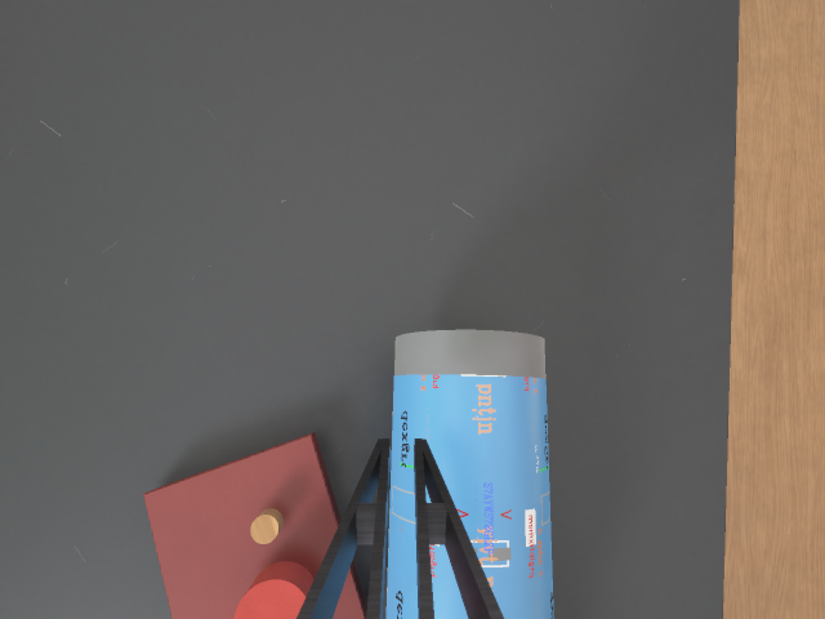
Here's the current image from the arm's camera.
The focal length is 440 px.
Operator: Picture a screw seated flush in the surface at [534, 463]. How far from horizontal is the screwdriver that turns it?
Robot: 53°
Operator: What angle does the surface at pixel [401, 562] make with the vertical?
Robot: 29°
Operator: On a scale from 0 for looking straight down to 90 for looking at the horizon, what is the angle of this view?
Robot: 12°
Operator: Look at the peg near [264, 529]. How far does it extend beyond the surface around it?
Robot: 0.9 cm
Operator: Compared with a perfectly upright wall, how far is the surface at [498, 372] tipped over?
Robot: 82°
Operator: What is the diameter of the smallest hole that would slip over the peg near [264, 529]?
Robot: 1.0 cm
